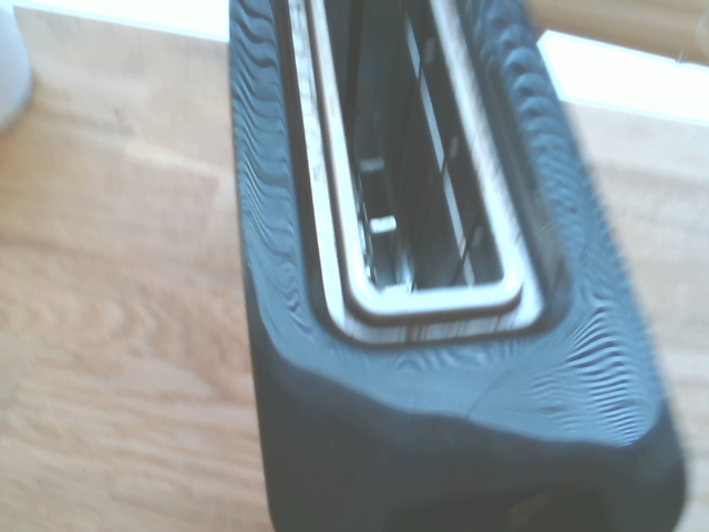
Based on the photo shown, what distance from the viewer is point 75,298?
11.58 inches

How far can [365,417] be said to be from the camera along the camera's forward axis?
0.405 ft

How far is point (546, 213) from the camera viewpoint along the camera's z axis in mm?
154

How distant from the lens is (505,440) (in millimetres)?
123

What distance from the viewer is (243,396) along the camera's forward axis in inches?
10.98

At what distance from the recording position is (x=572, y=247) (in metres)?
0.149

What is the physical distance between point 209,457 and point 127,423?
36 millimetres

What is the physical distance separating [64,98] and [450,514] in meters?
0.307

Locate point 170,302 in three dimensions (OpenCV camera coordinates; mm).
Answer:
(-82, 19, 296)

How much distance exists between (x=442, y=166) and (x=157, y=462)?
16.6cm

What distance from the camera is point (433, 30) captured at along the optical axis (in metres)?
0.188

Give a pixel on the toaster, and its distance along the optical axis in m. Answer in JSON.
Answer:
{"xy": [444, 366], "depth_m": 0.131}

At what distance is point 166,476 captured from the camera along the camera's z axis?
263 millimetres

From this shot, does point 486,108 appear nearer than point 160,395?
Yes

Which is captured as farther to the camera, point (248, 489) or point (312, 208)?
point (248, 489)

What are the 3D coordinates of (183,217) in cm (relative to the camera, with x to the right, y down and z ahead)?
(-8.1, -2.0, 31.6)

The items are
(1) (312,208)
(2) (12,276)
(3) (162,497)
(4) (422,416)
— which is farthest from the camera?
(2) (12,276)

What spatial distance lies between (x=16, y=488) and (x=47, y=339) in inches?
2.36
